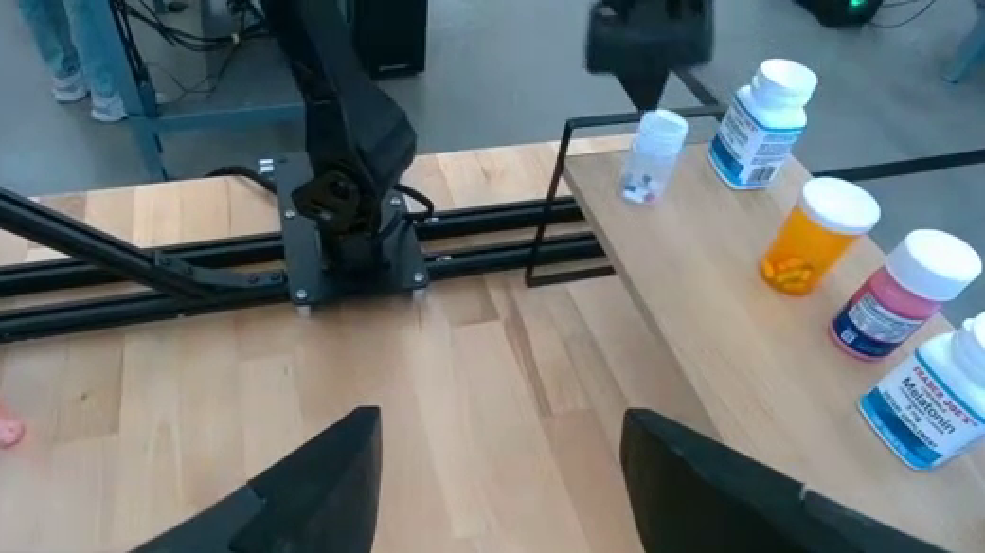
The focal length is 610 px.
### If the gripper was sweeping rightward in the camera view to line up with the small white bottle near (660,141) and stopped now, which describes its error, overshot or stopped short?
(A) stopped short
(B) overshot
A

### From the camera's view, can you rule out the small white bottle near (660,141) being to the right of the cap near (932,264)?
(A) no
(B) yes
B

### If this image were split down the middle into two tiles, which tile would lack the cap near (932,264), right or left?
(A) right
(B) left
B

